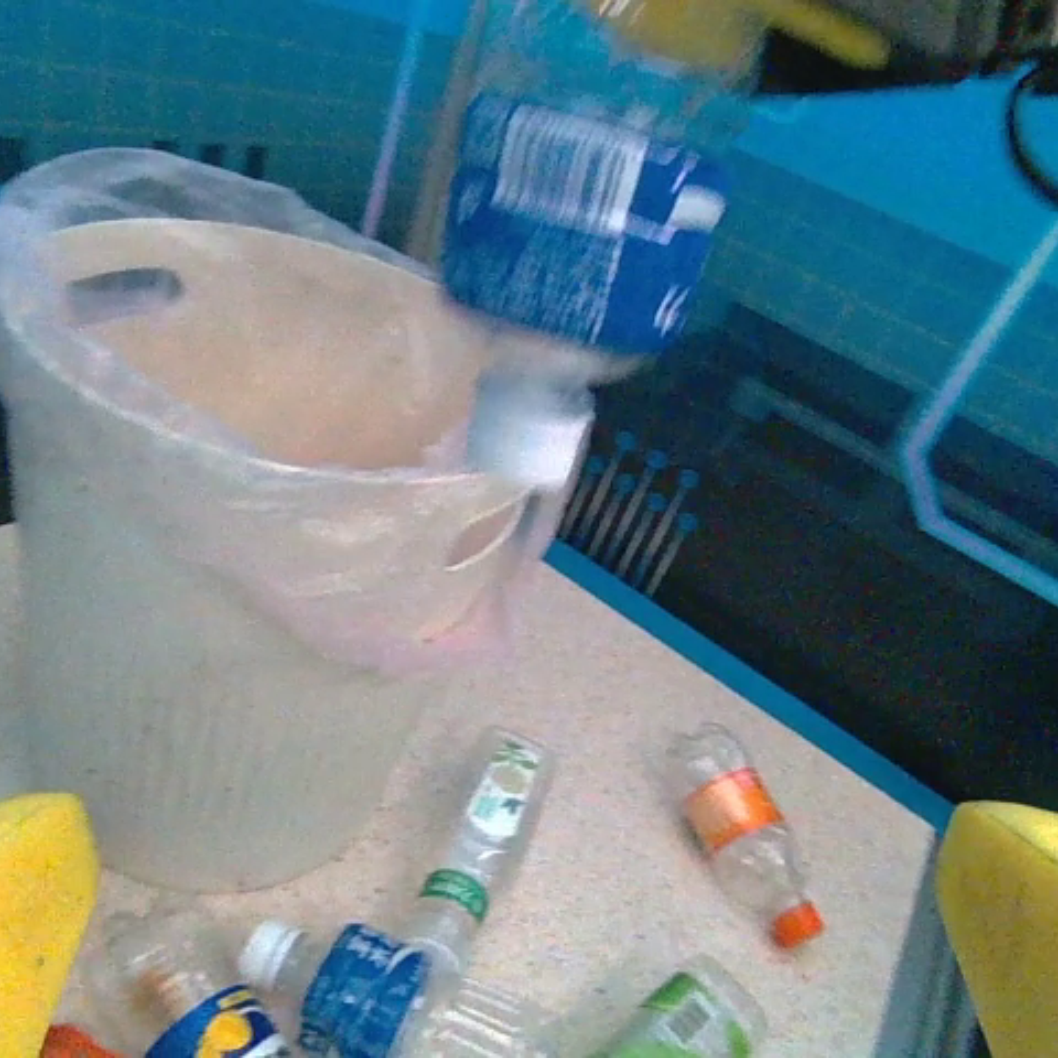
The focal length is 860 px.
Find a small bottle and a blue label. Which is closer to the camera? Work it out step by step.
Small bottle: at (735, 816), depth: about 59.0 cm
Blue label: at (578, 230), depth: about 18.4 cm
Depths: 18.4 < 59.0
Closer to the camera: blue label
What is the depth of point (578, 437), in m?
0.226
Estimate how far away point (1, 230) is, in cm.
36.0
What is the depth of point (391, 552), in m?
0.335
